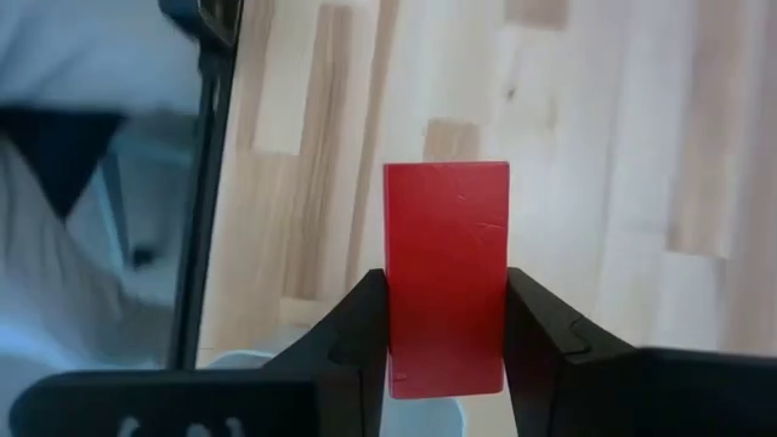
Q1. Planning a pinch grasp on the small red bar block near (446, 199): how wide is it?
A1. 0.028 metres

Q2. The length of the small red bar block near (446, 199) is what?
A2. 0.057 metres

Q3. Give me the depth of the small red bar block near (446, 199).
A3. 0.091 metres

